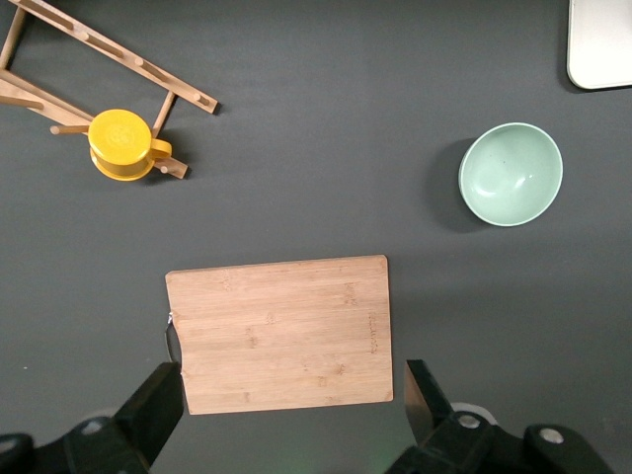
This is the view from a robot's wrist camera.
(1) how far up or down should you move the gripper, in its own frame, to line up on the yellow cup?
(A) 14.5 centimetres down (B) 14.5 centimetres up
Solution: (B) 14.5 centimetres up
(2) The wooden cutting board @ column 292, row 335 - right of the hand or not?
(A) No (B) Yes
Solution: (A) No
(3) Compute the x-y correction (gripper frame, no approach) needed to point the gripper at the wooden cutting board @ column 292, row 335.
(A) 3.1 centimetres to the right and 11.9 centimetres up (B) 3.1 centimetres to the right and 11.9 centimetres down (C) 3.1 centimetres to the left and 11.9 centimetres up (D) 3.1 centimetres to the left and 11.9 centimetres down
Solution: (D) 3.1 centimetres to the left and 11.9 centimetres down
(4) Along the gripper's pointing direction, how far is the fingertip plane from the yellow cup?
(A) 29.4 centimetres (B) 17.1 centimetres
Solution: (A) 29.4 centimetres
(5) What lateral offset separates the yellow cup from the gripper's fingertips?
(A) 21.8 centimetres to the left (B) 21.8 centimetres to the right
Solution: (A) 21.8 centimetres to the left
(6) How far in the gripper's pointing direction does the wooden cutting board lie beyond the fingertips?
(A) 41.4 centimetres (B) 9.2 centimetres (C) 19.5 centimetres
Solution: (A) 41.4 centimetres
